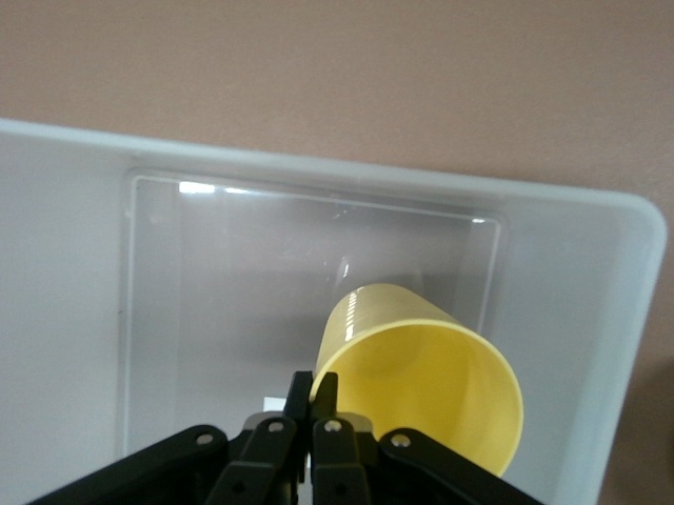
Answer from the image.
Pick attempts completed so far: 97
Q1. Which lies at a shorter distance from the camera: point x=22, y=339 or point x=325, y=456?
A1. point x=325, y=456

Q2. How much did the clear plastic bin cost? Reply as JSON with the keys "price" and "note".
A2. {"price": null, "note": "The photo can't show what the bin cost."}

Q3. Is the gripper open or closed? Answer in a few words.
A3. Closed, or nearly so

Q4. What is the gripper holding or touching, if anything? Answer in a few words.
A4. The rim of a yellow cup

Q5. What's the distance to point x=21, y=154 from the camera position (meters)? Just the number.
A5. 0.234

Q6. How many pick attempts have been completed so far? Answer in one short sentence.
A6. 97 pick attempts have been completed so far.

Q7. what depth is point x=234, y=209 at
[meters] Just the number.
A7. 0.235

Q8. What's the distance to the yellow cup located at x=421, y=379 from the camera position (meters)? Just the number.
A8. 0.221

